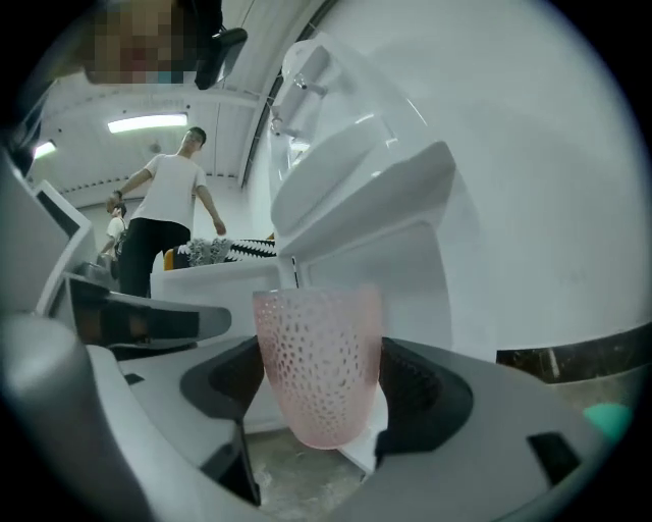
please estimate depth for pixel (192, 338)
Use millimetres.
Close to 93 mm.
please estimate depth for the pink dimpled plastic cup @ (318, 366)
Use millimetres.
Close to 64 mm.
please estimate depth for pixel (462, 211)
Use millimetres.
Close to 91 mm.
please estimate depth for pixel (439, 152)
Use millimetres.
Close to 76 mm.
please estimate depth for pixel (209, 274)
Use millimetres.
Close to 256 mm.
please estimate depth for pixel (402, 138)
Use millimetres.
Close to 85 mm.
